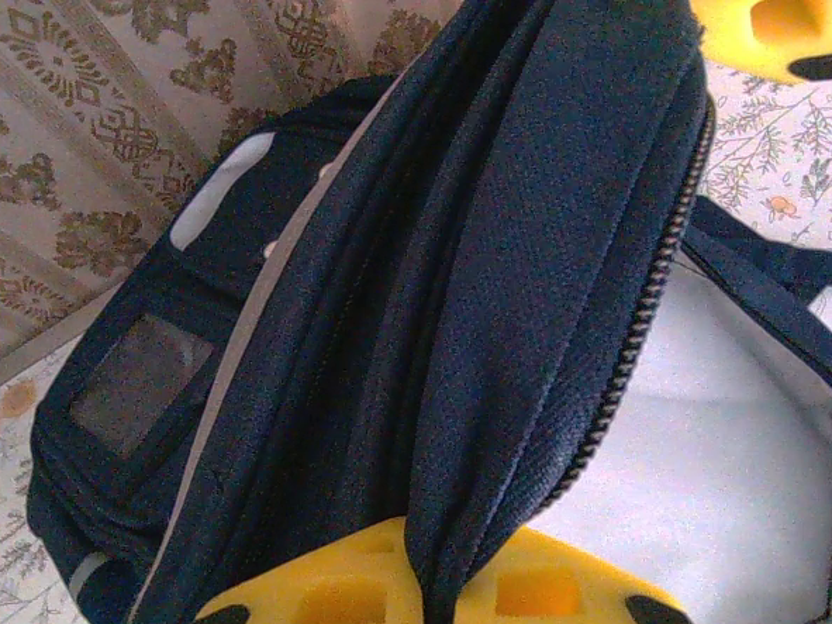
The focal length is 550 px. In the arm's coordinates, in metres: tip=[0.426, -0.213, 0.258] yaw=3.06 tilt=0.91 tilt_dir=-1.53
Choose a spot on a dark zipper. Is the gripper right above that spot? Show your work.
Dark zipper: pixel (672, 233)
Spot straight below the gripper: (436, 539)
Offset right in the image ≈ 0.035 m
Offset up in the image ≈ 0.027 m
Image right, in the arm's axes = (cos(yaw), sin(yaw)) = (cos(3.06), sin(3.06)) = (-0.997, 0.082)
Image up, in the arm's axes = (-sin(yaw), cos(yaw)) = (-0.082, -0.997)
Move = offset right × image right + offset up × image up = 0.035 × (-0.997, 0.082) + 0.027 × (-0.082, -0.997) = (-0.037, -0.024) m
New position = tip + move = (0.426, -0.213) + (-0.037, -0.024) = (0.389, -0.237) m
Distance to move = √((-0.037)² + (-0.024)²) = 0.044 m
Lined up (within 0.02 m)? 0.044 ≥ 0.02, so no
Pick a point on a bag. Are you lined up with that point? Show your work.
Bag: pixel (438, 341)
Spot straight below the gripper: (436, 539)
Offset right in the image ≈ 0.006 m
Offset up in the image ≈ 0.023 m
Image right, in the arm's axes = (cos(yaw), sin(yaw)) = (cos(3.06), sin(3.06)) = (-0.997, 0.082)
Image up, in the arm's axes = (-sin(yaw), cos(yaw)) = (-0.082, -0.997)
Move = offset right × image right + offset up × image up = 0.006 × (-0.997, 0.082) + 0.023 × (-0.082, -0.997) = (-0.008, -0.022) m
New position = tip + move = (0.426, -0.213) + (-0.008, -0.022) = (0.418, -0.235) m
Distance to move = √((-0.008)² + (-0.022)²) = 0.023 m
Lined up (within 0.02 m)? 0.023 ≥ 0.02, so no
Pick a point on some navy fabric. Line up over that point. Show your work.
Navy fabric: pixel (804, 271)
Spot straight below the gripper: (436, 539)
Offset right in the image ≈ 0.200 m
Offset up in the image ≈ 0.171 m
Image right, in the arm's axes = (cos(yaw), sin(yaw)) = (cos(3.06), sin(3.06)) = (-0.997, 0.082)
Image up, in the arm's axes = (-sin(yaw), cos(yaw)) = (-0.082, -0.997)
Move = offset right × image right + offset up × image up = 0.200 × (-0.997, 0.082) + 0.171 × (-0.082, -0.997) = (-0.213, -0.154) m
New position = tip + move = (0.426, -0.213) + (-0.213, -0.154) = (0.213, -0.367) m
Distance to move = √((-0.213)² + (-0.154)²) = 0.263 m
Lined up before moving (within 0.02 m)? 0.263 ≥ 0.02, so no
